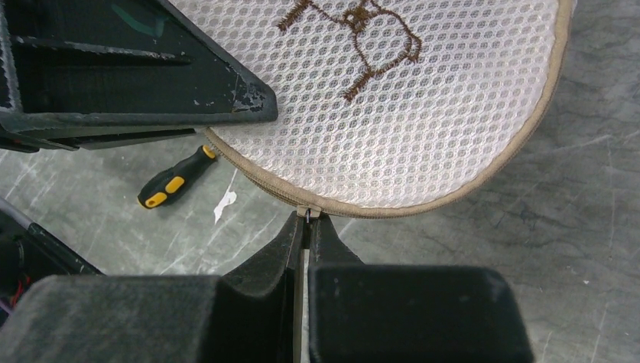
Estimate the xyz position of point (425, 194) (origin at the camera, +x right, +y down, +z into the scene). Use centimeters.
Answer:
(4.1, 0.5, 13.0)

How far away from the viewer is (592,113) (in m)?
0.208

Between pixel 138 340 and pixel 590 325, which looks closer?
pixel 138 340

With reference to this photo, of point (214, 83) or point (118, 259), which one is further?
point (118, 259)

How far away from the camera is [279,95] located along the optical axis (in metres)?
0.137

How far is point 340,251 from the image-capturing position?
96mm

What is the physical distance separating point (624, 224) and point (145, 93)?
0.260 m

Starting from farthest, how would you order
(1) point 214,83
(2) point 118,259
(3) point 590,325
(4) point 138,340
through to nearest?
1. (2) point 118,259
2. (3) point 590,325
3. (1) point 214,83
4. (4) point 138,340

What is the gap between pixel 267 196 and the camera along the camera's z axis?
11.37 inches

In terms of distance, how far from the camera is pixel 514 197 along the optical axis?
0.217m

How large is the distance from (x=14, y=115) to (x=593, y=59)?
0.296m

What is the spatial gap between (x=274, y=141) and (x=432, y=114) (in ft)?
0.214

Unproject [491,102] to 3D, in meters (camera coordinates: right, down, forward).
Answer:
(0.067, -0.031, 0.127)

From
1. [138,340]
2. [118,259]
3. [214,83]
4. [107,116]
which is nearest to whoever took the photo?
[138,340]

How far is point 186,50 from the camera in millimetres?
121

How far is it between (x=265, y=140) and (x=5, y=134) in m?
0.079

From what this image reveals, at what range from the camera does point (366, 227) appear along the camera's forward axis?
25.1cm

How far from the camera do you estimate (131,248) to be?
1.113 feet

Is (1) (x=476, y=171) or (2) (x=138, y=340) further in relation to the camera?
(1) (x=476, y=171)

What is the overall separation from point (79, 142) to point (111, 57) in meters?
0.037

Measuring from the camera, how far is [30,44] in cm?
9.4

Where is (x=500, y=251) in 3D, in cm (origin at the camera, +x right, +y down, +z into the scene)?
(11.8, 4.6, 21.5)

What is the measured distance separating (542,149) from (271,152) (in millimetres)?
184
